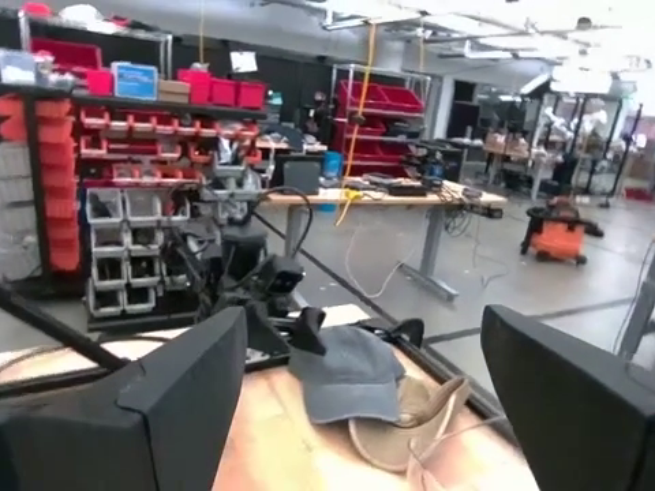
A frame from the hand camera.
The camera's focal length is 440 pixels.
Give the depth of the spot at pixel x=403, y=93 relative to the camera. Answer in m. Approximately 5.671 meters.
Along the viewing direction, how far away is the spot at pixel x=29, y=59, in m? Approximately 2.299 meters.
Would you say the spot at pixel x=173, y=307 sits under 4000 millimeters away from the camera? Yes.
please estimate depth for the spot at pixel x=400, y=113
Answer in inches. Approximately 220.0 inches.
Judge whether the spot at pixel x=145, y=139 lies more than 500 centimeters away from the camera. No.
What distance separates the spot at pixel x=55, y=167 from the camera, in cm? Approximately 229.6 centimeters.
